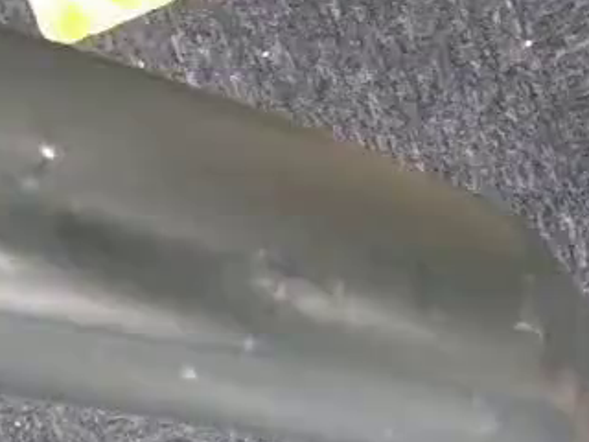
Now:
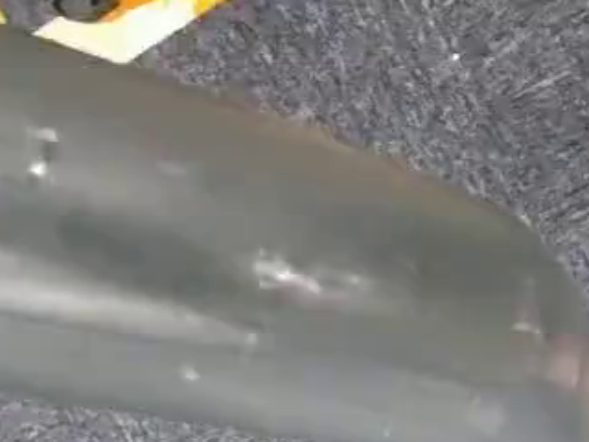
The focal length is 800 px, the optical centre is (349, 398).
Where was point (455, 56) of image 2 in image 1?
[527, 42]
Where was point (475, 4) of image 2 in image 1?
out of view
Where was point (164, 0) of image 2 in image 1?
out of view
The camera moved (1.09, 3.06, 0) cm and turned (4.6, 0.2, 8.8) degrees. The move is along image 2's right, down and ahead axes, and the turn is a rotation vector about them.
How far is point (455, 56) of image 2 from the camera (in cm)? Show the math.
Match in image 1: (527, 42)
Lens distortion: small
Without the rotation = (527, 42) rotated by (-4.6, -0.2, -8.8) degrees = (468, 95)
Shift in y = 95 − 56 = 39 px
Pixels from centre = 95 − 398 = -303 px
Depth = (focal length × move down − pixels from centre × move ahead) ÷ shift = (800 × 3.06 − (-303) × 0) ÷ 39 = (2448 − 0) ÷ 39 = 2448 ÷ 39 = 62.8 cm
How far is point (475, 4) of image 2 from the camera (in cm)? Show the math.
Match in image 1: out of view, so can't triangulate
Depth by eye ≈ 60.7 cm
